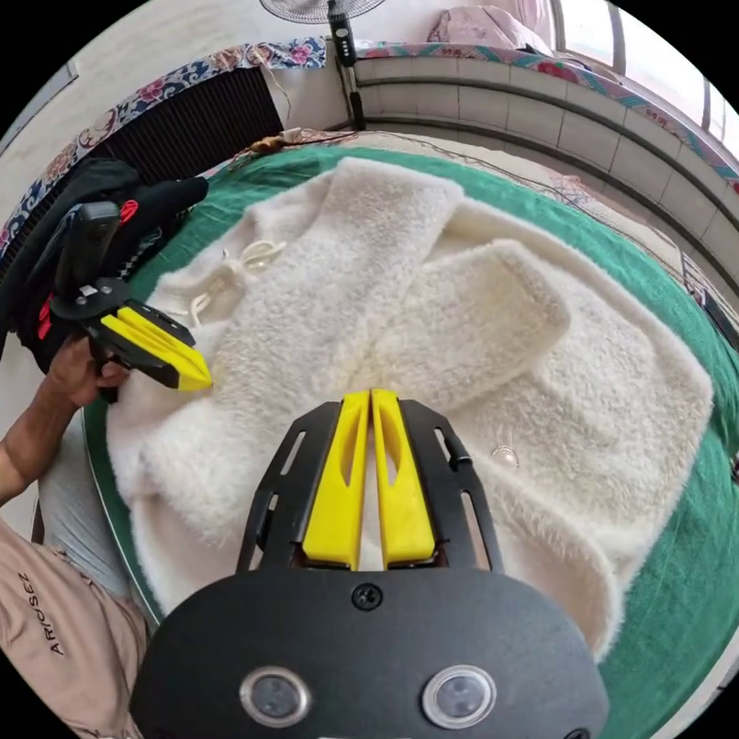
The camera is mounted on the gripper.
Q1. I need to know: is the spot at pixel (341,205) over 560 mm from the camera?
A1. no

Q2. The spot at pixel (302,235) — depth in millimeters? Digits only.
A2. 289

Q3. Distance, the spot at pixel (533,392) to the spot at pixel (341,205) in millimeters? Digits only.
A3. 286

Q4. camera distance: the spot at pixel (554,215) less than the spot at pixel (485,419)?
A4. no

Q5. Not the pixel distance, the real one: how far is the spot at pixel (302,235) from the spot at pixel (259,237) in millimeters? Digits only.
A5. 61

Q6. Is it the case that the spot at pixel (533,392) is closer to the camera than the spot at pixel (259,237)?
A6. yes

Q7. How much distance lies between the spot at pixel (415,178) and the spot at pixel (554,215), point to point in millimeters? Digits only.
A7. 194

